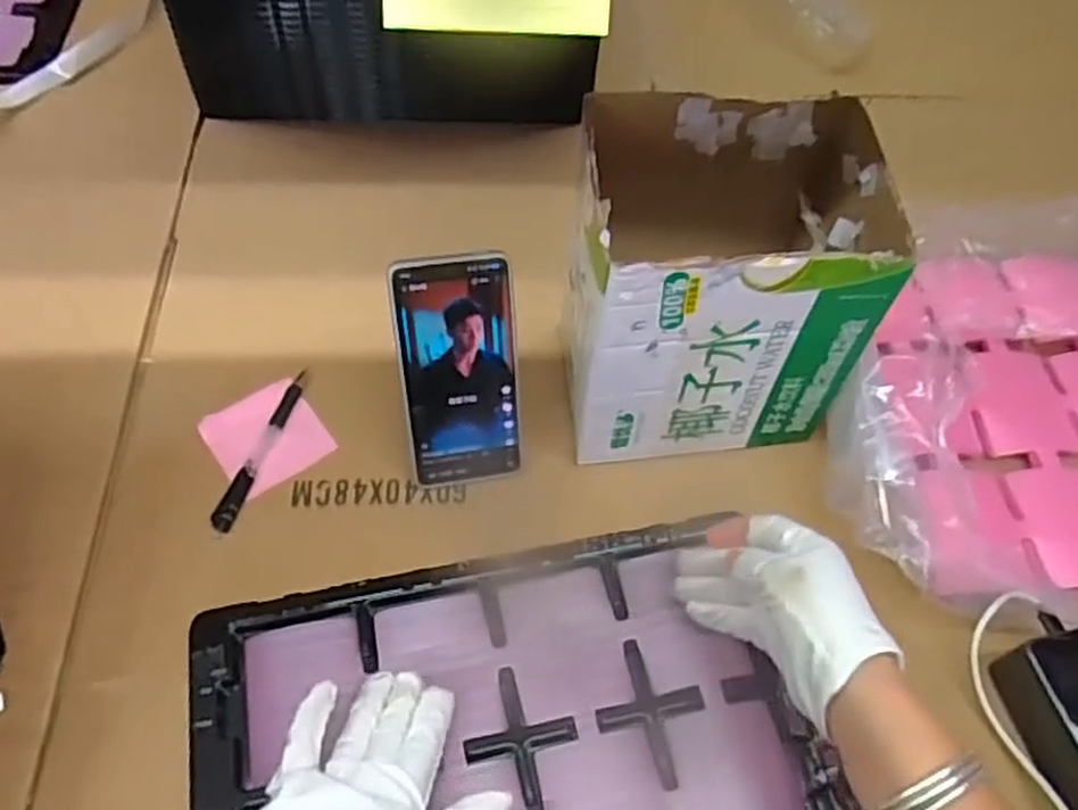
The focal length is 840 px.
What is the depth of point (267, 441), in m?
0.599
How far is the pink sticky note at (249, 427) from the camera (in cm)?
60.9
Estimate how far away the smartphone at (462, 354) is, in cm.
55.8
